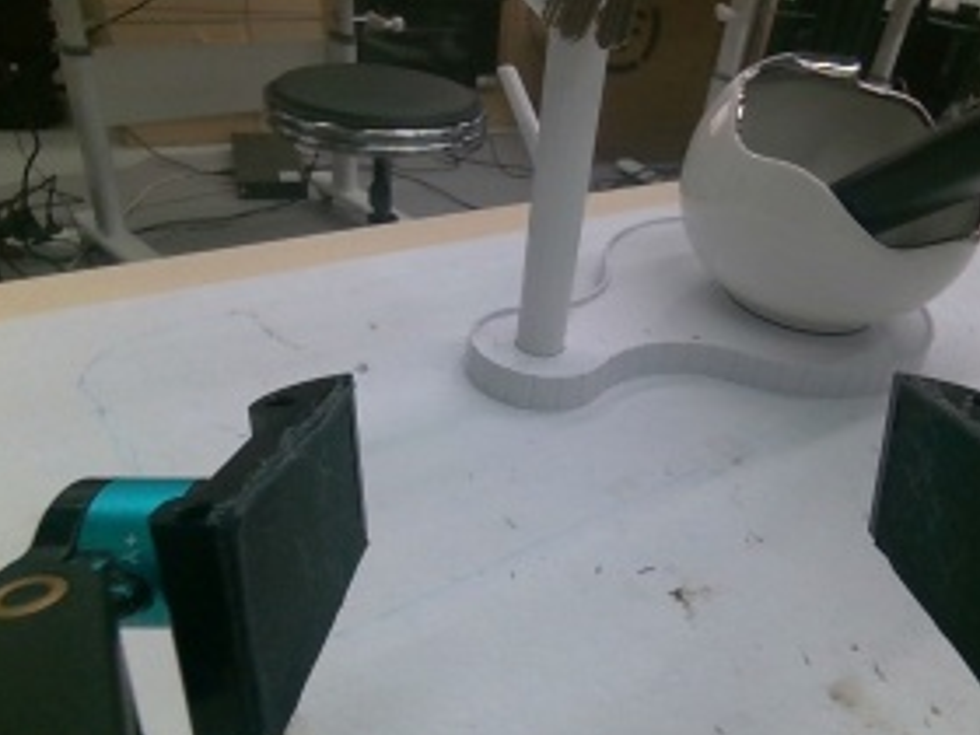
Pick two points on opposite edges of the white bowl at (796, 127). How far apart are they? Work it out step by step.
Physical size ≈ 12.2 cm
Edge pixels: (722, 97), (925, 300)
Apparent size = sqrt((925 - 722)^2 + (300 - 97)^2) = 287 px
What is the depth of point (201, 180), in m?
1.98
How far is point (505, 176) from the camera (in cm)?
234.7
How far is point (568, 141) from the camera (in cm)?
25.5
